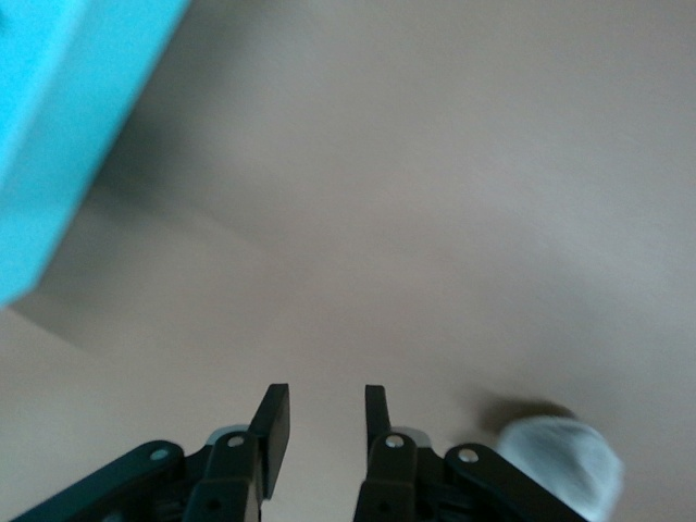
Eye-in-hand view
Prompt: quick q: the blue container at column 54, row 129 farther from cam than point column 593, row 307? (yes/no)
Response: no

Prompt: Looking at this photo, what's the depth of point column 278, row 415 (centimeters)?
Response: I'd estimate 14.4 cm.

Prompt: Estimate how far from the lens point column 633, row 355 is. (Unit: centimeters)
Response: The depth is 34.1 cm.

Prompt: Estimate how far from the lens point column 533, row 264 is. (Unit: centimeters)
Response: The camera is 32.0 cm from point column 533, row 264.

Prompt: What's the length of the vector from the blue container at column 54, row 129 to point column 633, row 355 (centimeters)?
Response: It comes to 43.2 cm.

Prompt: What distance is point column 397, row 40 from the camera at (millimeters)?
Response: I'd estimate 275 mm.

